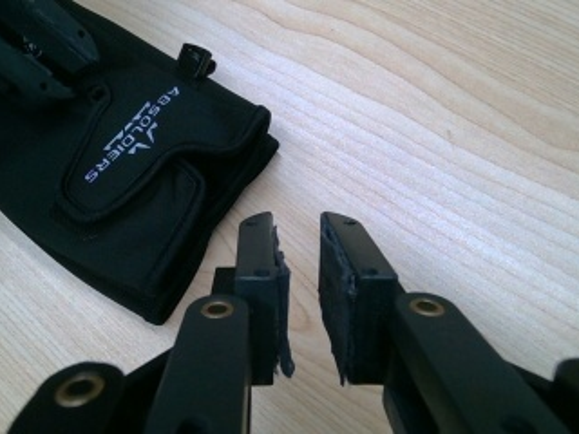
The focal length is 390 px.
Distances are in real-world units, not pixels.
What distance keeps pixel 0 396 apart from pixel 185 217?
104 millimetres

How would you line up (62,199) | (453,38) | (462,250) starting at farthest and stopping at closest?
1. (453,38)
2. (462,250)
3. (62,199)

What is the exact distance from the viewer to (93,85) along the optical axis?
0.520ft

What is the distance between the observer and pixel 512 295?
15.7 centimetres

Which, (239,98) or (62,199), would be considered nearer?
(62,199)

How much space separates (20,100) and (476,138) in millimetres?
195

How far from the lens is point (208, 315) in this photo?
6.8 cm

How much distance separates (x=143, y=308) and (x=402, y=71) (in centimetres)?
15.5

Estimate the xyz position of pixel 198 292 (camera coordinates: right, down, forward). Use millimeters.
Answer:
(-38, 31, 159)

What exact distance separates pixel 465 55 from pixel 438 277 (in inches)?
4.17

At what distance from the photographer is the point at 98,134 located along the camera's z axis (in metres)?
0.149

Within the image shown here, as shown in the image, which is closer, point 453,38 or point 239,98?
point 239,98

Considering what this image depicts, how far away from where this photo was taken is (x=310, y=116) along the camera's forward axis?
0.593 ft

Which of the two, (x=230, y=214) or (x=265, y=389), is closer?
(x=265, y=389)

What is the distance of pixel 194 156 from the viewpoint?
14.8 cm

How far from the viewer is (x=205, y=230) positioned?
6.23 inches

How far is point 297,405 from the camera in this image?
14.6 centimetres

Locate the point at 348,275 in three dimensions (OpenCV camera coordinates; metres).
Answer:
(0.011, 0.012, 0.079)

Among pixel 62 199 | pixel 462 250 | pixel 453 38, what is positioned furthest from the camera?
pixel 453 38

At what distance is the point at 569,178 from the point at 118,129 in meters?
0.184

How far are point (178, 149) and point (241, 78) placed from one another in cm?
6.4

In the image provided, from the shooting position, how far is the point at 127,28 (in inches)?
7.83

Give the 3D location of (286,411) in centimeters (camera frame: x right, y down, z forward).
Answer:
(-0.1, 7.2, 14.6)
